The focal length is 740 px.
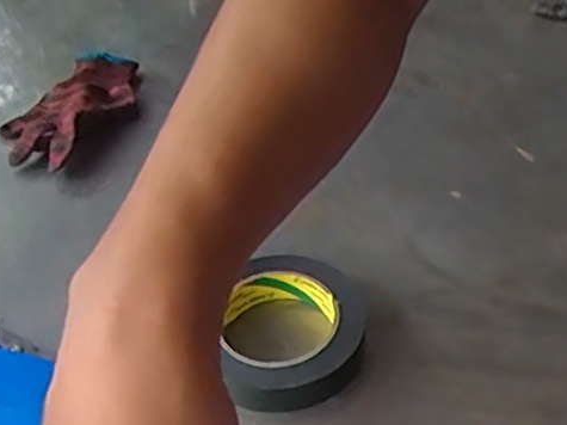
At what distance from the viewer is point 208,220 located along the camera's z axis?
0.918 ft

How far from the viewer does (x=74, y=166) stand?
0.67 metres

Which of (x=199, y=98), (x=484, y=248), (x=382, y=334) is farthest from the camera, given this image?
(x=484, y=248)

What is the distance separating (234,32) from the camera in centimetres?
33.3

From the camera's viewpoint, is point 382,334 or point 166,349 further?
point 382,334

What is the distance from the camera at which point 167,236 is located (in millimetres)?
271

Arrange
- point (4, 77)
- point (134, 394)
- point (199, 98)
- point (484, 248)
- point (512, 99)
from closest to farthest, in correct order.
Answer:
point (134, 394)
point (199, 98)
point (484, 248)
point (512, 99)
point (4, 77)

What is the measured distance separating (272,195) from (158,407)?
0.11 m

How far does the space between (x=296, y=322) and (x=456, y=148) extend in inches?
9.34

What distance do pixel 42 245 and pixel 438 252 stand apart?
0.31 meters

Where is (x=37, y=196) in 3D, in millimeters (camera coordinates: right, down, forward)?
(-216, -14, 650)

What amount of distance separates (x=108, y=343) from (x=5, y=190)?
0.45 metres

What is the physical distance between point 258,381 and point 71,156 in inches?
12.68

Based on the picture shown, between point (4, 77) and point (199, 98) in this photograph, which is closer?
point (199, 98)

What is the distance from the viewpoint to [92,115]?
0.71 m

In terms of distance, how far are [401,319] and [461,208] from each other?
0.14 meters

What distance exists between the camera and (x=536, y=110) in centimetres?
68.7

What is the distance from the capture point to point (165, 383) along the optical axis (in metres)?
0.25

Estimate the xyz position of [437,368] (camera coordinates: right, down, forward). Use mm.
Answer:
(99, 100, 479)

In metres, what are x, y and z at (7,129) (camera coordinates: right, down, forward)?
(-0.270, -0.081, 0.724)

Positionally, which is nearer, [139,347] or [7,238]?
[139,347]

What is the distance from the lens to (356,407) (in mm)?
461

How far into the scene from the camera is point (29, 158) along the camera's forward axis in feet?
2.22
